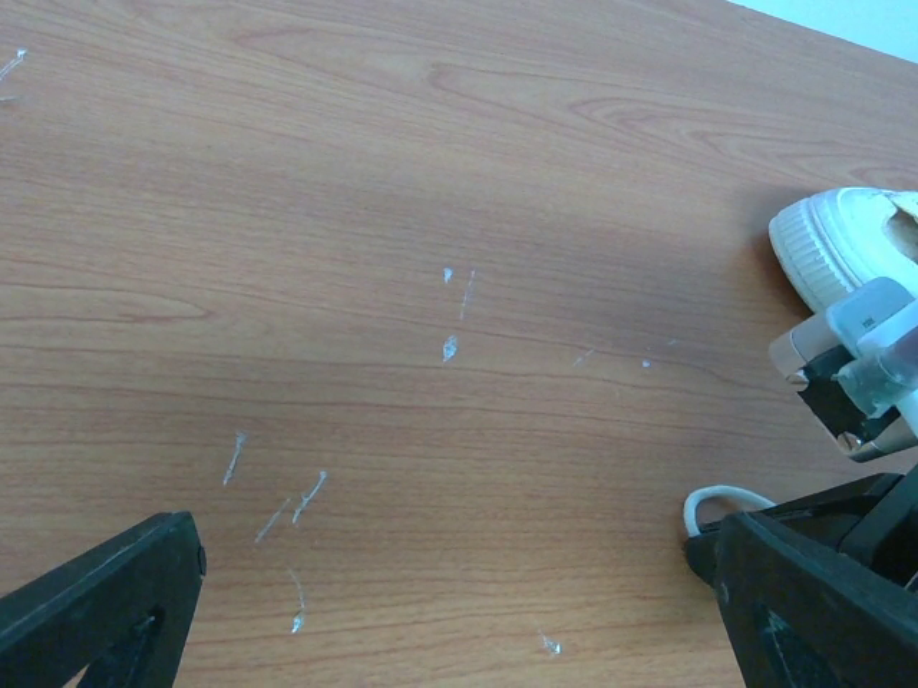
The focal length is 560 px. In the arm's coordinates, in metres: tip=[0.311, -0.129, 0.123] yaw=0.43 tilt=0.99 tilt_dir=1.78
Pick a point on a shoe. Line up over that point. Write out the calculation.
Shoe: pixel (839, 237)
Going straight down, the gripper lands at: (353, 605)
Error right in the picture ≈ 0.236 m
Error up in the picture ≈ 0.180 m
Picture right, in the arm's axes = (cos(yaw), sin(yaw)) = (cos(0.43), sin(0.43)) = (0.909, 0.417)
Picture up, in the arm's axes = (-sin(yaw), cos(yaw)) = (-0.417, 0.909)
Move = error right × picture right + error up × picture up = 0.236 × (0.909, 0.417) + 0.180 × (-0.417, 0.909) = (0.139, 0.262) m
Goal = tip + move = (0.311, -0.129) + (0.139, 0.262) = (0.450, 0.133) m
Distance to move = √(0.139² + 0.262²) = 0.297 m
Lined up already (within 0.02 m)? 0.297 ≥ 0.02, so no
